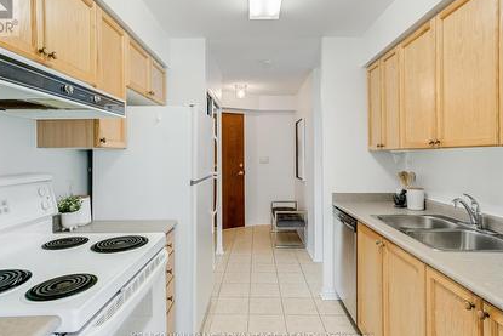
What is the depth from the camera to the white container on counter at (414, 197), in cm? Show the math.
Edges: (415, 187), (415, 211)
Real size across the line of sight ≈ 18.0 cm
Apparent size = 211 − 187 = 24 px
Focal length ≈ 310 px
Distance = focal length × real size / apparent size = 310 × 18.0 / 24 = 232.5 cm
